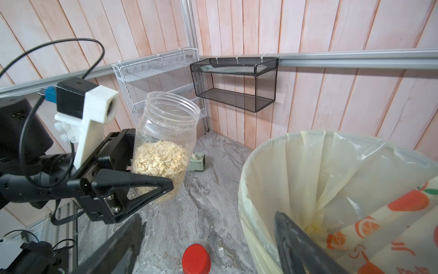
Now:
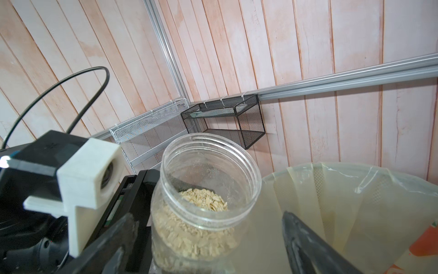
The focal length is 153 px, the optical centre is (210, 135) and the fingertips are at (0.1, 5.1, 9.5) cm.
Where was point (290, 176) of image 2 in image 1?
[303, 139]
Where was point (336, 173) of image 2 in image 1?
[345, 141]
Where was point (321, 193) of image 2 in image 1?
[324, 156]
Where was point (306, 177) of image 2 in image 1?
[317, 142]
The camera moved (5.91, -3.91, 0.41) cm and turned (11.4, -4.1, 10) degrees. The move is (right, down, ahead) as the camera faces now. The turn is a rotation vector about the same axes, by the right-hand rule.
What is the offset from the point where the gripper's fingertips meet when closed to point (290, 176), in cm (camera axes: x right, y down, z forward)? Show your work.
Match in image 1: (303, 139)
Lens distortion: small
With the camera's turn undone = (303, 139) rotated by (-11.4, 4.1, -10) degrees = (322, 152)
Disparity in x = 322 − 290 = 32 px
Pixels from centre = 322 − 210 = 112 px
Depth = (focal length × move right − pixels from centre × move ahead) / disparity = (153 × 5.91 − 112 × 0.41) / 32 = (904.23 − 45.92) / 32 = 858.31 / 32 = 26.8 cm
Right of the camera ≈ 14.2 cm
Down from the camera ≈ 6.8 cm
From the fingertips = (right, down, depth) − fingertips = (14.2, 6.8, 26.8) − (0.1, 5.1, 9.5) = (14.1, 1.7, 17.3) cm
Between the fingers? no
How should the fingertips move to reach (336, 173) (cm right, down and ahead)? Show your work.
Match in image 1: (345, 141)
Lens distortion: small
With the camera's turn undone = (345, 141) rotated by (-11.4, 4.1, -10) degrees = (369, 147)
Disparity in x = 369 − 336 = 33 px
Pixels from centre = 369 − 210 = 159 px
Depth = (focal length × move right − pixels from centre × move ahead) / disparity = (153 × 5.91 − 159 × 0.41) / 33 = (904.23 − 65.19) / 33 = 839.04 / 33 = 25.4 cm
Right of the camera ≈ 21.1 cm
Down from the camera ≈ 6.0 cm
From the fingertips = (right, down, depth) − fingertips = (21.1, 6.0, 25.4) − (0.1, 5.1, 9.5) = (21.0, 0.9, 15.9) cm
Between the fingers? no
